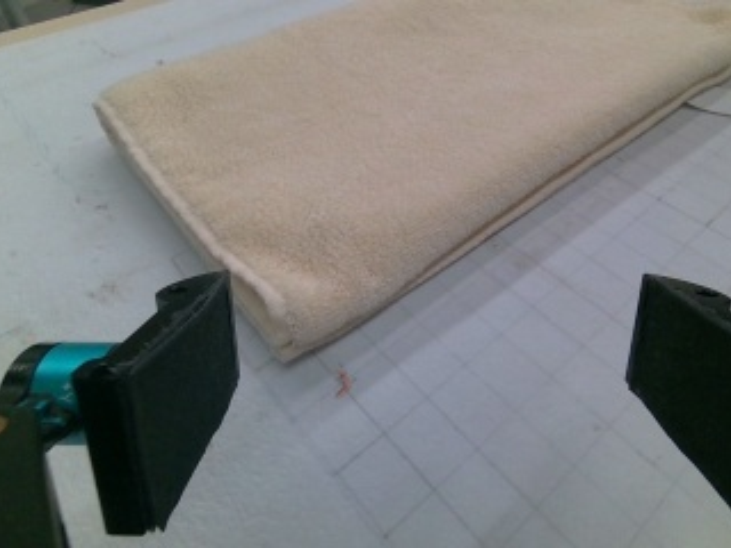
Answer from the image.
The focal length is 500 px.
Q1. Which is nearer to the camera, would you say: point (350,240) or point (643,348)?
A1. point (643,348)

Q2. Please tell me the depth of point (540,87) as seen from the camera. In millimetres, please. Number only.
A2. 254

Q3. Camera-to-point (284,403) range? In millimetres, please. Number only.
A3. 172

